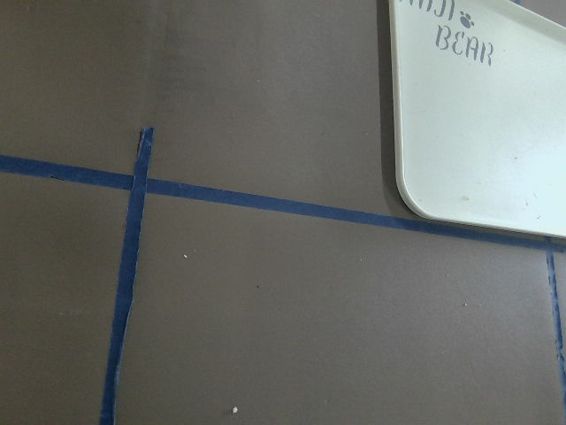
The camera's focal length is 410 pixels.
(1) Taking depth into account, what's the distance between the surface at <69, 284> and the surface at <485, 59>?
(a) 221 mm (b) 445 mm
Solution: (b) 445 mm
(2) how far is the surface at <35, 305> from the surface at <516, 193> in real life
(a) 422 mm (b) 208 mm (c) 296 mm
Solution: (a) 422 mm
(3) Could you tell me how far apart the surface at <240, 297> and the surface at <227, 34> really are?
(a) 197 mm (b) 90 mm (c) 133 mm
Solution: (a) 197 mm
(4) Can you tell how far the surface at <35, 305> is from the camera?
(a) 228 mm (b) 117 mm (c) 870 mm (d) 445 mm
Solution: (a) 228 mm
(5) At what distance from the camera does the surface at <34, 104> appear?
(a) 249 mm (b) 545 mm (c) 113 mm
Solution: (a) 249 mm
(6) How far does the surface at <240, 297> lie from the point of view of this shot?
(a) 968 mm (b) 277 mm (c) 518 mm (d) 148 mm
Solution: (b) 277 mm
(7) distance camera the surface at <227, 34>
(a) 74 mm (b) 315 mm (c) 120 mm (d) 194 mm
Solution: (b) 315 mm
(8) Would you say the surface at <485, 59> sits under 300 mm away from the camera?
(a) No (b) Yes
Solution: (a) No
